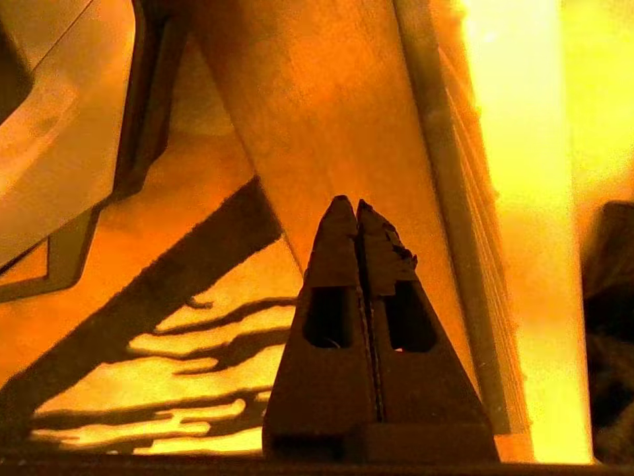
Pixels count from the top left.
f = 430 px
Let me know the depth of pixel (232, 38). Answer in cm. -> 47.6 centimeters
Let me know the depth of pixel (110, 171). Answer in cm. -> 31.9 centimeters
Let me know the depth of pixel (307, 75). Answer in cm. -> 48.9 centimeters
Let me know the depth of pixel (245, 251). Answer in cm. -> 61.4 centimeters
